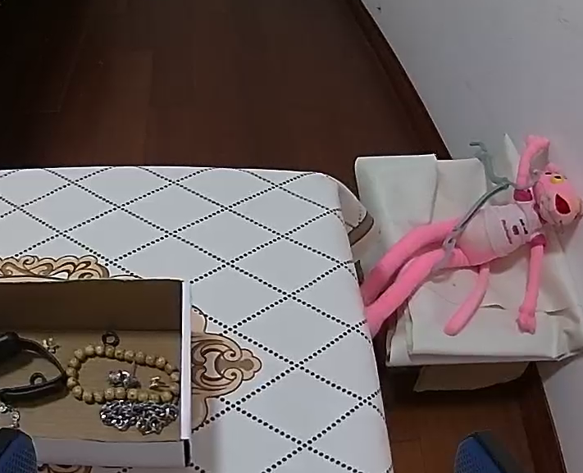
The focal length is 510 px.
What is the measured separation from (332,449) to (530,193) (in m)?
0.622

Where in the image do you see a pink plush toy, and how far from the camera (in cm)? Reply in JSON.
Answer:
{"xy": [487, 241], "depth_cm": 82.3}

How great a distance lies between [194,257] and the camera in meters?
0.459

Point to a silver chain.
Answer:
[138,415]

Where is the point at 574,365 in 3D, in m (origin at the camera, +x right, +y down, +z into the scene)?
(0.501, 0.210, 0.768)

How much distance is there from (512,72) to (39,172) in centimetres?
88.6

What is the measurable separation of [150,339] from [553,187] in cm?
66.4

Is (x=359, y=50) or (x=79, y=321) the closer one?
(x=79, y=321)

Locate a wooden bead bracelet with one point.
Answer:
(118, 370)

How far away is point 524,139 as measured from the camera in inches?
36.00

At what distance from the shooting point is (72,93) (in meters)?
1.302

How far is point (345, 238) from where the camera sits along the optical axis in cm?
50.6

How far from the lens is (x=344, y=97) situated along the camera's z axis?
1466 mm

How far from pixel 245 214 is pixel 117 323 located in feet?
0.574

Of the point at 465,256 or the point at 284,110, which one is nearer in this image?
the point at 465,256

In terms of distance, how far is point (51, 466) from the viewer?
12.42 inches

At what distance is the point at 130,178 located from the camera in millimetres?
510

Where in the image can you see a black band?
(15, 361)

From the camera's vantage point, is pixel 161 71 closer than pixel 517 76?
No

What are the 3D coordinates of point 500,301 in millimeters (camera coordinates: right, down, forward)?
(364, 104, 820)

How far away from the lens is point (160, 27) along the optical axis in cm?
159.4
